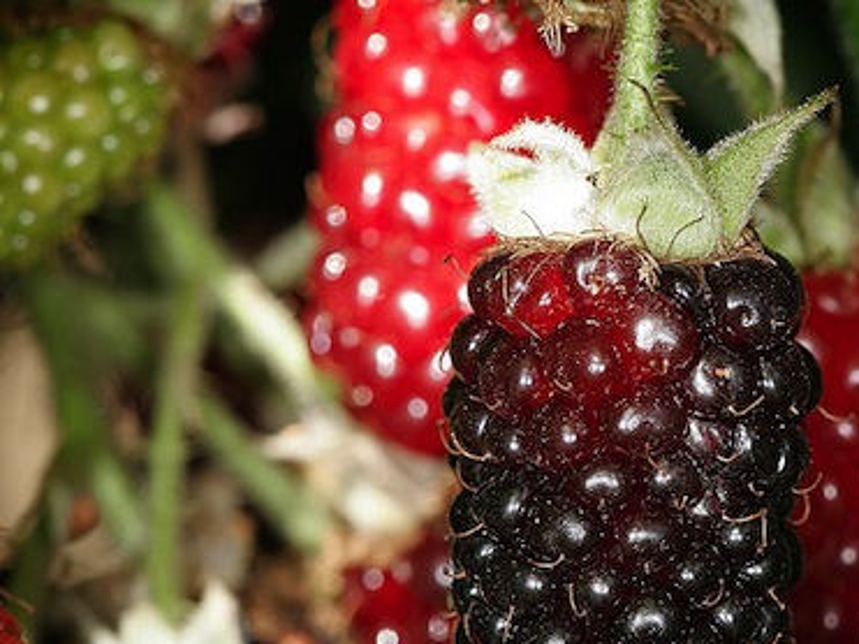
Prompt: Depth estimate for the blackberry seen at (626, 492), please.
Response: approximately 15.6 centimetres

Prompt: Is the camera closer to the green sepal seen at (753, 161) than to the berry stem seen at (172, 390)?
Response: yep

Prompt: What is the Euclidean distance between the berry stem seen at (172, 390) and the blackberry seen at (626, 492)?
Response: approximately 5.5 centimetres

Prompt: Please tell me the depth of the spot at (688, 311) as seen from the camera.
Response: approximately 15.5 centimetres

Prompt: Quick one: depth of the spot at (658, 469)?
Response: approximately 15.5 centimetres

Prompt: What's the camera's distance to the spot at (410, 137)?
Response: approximately 19.1 centimetres

